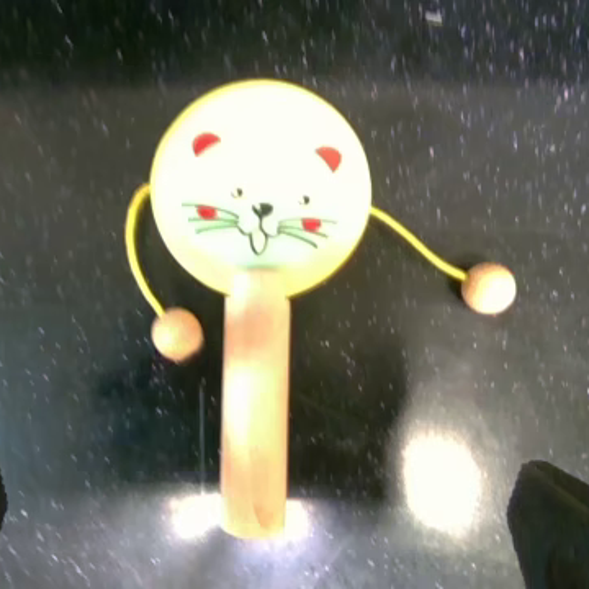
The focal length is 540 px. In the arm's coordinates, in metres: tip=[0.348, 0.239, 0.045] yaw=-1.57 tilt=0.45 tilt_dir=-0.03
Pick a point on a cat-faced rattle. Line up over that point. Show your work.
Cat-faced rattle: pixel (257, 190)
Going straight down, the gripper lands at: (258, 434)
Offset right in the picture ≈ -0.001 m
Offset up in the picture ≈ 0.054 m
Picture right, in the arm's axes = (cos(yaw), sin(yaw)) = (cos(-1.57), sin(-1.57)) = (0.001, -1.000)
Picture up, in the arm's axes = (-sin(yaw), cos(yaw)) = (1.000, 0.001)
Move = offset right × picture right + offset up × picture up = -0.001 × (0.001, -1.000) + 0.054 × (1.000, 0.001) = (0.054, 0.001) m
Target = tip + move = (0.348, 0.239) + (0.054, 0.001) = (0.402, 0.240) m
Distance to move = √(0.054² + 0.001²) = 0.054 m
Lined up to begin with (within 0.02 m)? 0.054 ≥ 0.02, so no
